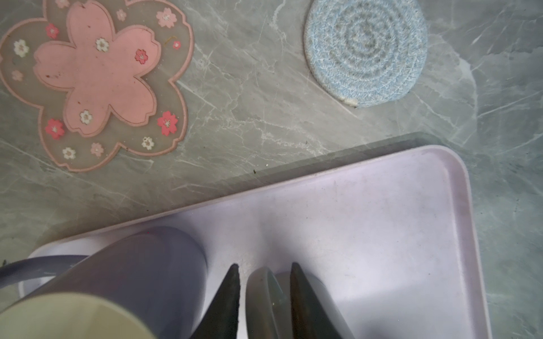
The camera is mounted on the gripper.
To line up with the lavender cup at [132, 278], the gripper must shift left.
